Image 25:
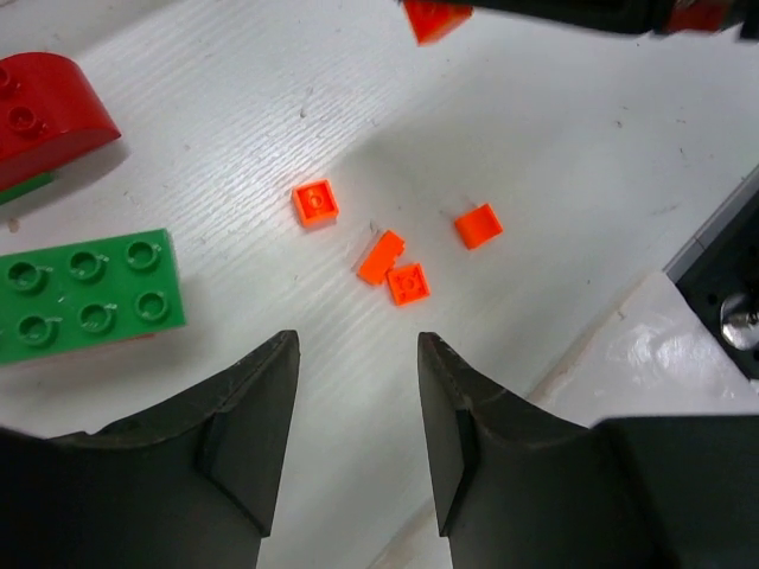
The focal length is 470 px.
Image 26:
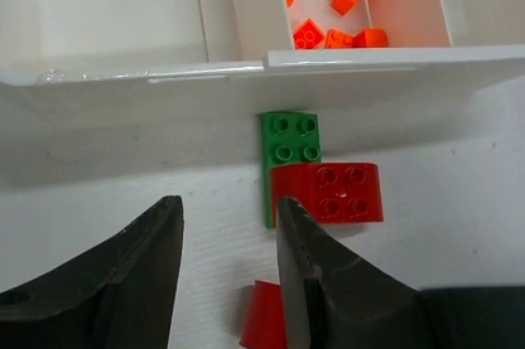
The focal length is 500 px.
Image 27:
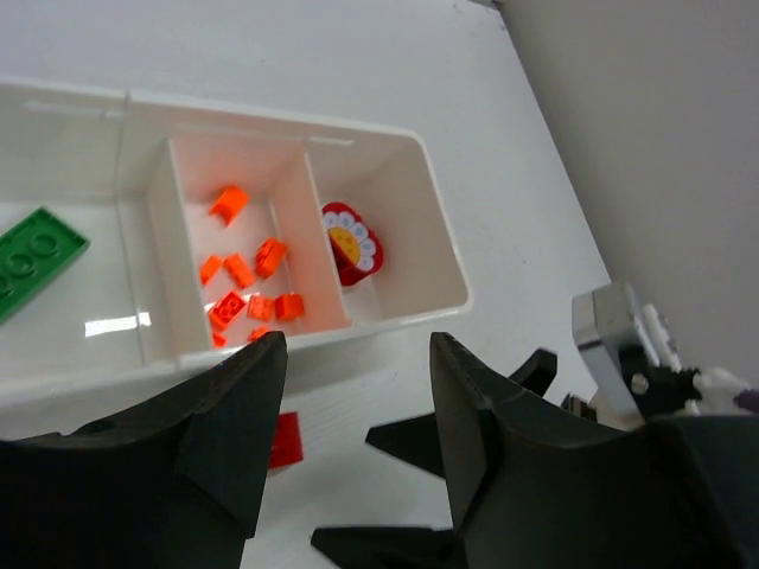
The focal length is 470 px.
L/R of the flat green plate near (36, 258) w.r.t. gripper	left
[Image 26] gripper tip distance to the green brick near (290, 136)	0.128 metres
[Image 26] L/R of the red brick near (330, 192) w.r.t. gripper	right
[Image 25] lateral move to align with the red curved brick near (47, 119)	left by 0.110 metres
